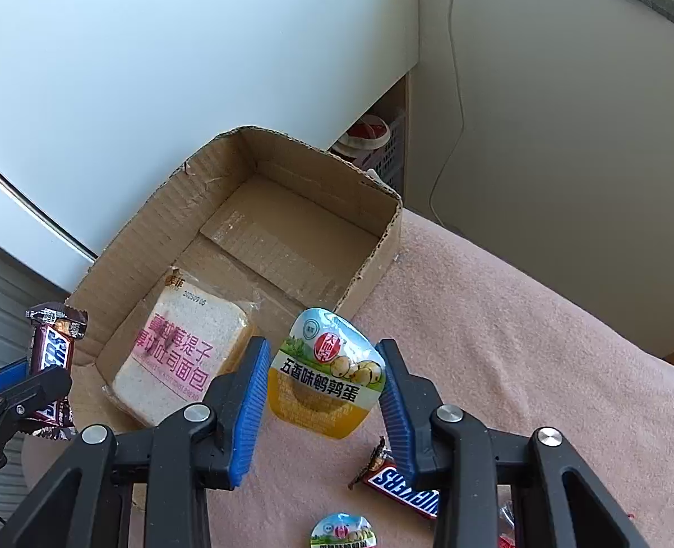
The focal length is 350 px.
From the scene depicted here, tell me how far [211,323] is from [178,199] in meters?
0.121

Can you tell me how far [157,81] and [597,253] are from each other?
0.830 meters

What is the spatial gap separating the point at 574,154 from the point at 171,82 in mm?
623

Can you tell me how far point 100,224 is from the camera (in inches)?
9.97

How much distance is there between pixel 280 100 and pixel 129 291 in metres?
0.267

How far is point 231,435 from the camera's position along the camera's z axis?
7.1 centimetres

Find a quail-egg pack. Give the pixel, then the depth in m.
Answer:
(326, 372), 0.104 m

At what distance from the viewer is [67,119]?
0.586ft

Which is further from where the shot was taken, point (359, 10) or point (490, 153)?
point (490, 153)

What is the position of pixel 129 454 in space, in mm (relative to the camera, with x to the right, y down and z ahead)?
(-48, 43, 63)

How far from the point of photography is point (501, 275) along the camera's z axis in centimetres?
24.5

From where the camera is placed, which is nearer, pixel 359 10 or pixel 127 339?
pixel 127 339

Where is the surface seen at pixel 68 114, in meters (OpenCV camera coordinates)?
(-0.197, -0.117, 0.178)

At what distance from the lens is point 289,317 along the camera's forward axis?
249 mm

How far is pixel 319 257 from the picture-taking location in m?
0.266

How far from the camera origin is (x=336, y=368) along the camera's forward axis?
4.06 inches

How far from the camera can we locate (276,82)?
342 millimetres

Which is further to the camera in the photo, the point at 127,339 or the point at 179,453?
the point at 127,339

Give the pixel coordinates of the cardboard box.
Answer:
(375, 241)
